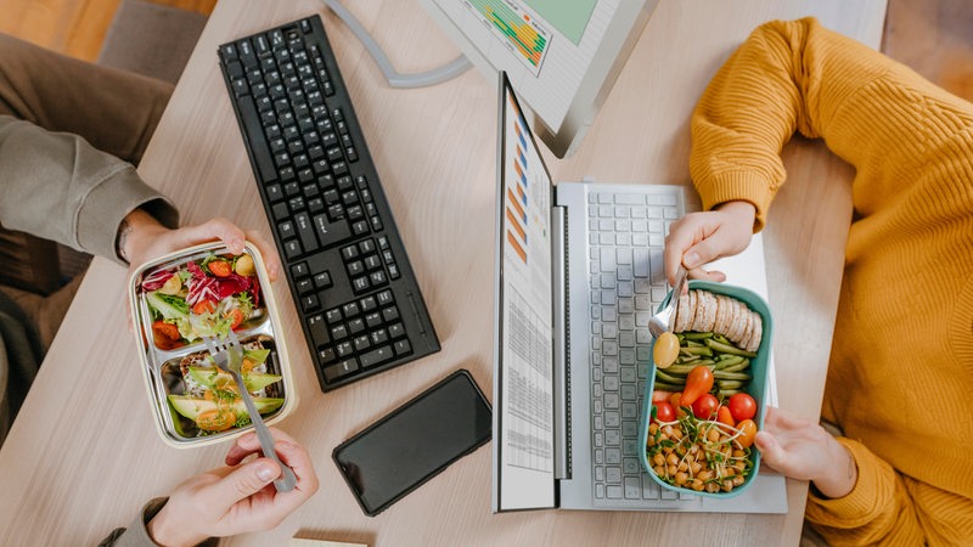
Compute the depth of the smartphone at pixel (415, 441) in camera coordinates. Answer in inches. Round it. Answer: About 33 inches.
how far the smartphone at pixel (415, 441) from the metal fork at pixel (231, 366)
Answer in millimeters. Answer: About 199 millimeters.
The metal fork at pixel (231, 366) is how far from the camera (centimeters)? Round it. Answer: About 76 centimeters.
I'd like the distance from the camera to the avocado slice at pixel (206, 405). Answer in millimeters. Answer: About 762 millimeters.
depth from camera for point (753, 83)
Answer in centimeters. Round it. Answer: About 88 centimeters.
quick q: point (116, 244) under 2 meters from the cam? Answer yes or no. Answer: Yes.
